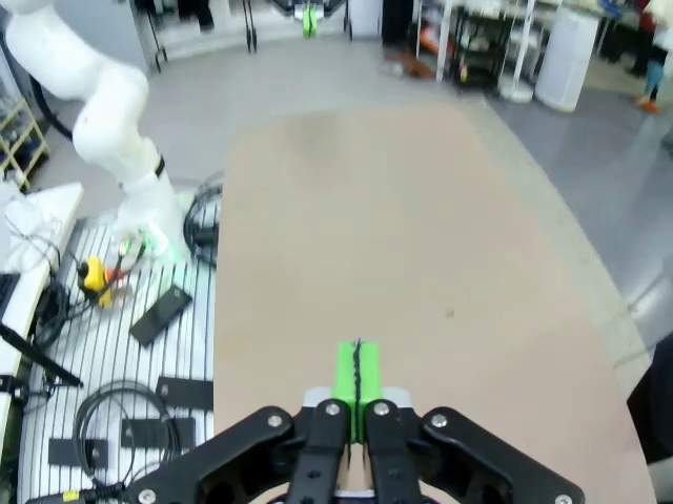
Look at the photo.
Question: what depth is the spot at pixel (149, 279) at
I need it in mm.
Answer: 780 millimetres.

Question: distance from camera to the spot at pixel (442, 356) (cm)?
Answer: 50 centimetres.

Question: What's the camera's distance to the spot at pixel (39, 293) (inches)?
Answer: 27 inches.

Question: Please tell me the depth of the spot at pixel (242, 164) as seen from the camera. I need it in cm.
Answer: 78 centimetres.

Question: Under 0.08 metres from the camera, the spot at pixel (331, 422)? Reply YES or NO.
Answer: NO.

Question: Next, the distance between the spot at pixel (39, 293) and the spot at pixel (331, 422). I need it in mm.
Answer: 924 millimetres.

